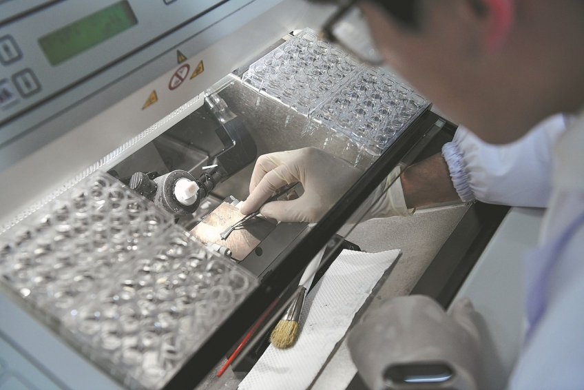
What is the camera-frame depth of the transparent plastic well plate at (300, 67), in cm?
68.2
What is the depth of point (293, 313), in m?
0.617
